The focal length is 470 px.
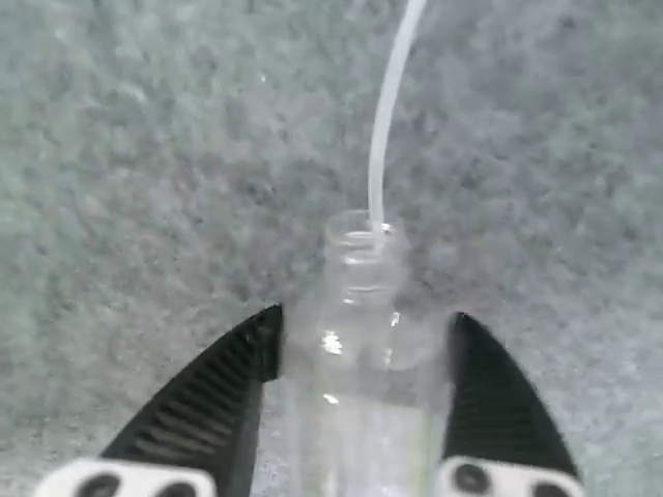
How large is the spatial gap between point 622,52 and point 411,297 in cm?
7.8

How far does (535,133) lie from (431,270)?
0.044 meters

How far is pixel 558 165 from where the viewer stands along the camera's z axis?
0.117m

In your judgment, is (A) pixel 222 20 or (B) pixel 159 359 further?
(B) pixel 159 359

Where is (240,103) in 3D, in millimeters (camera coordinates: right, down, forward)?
(-24, -35, 113)

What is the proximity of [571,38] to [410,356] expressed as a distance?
0.087m

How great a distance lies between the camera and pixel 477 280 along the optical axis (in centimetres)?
13.1

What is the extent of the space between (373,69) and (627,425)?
5.39 inches

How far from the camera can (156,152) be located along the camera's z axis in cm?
11.9

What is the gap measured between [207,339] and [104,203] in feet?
0.160

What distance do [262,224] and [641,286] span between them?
0.349ft

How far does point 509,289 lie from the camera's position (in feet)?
0.433

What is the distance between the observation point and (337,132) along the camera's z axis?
115 millimetres

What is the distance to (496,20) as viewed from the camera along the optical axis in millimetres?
104

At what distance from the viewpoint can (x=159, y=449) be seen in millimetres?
83

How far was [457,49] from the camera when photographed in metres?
0.107

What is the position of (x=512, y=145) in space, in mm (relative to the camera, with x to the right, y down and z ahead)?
(42, -26, 115)

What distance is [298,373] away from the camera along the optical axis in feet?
0.443

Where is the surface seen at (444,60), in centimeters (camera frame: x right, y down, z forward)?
(2.4, -4.3, 10.8)
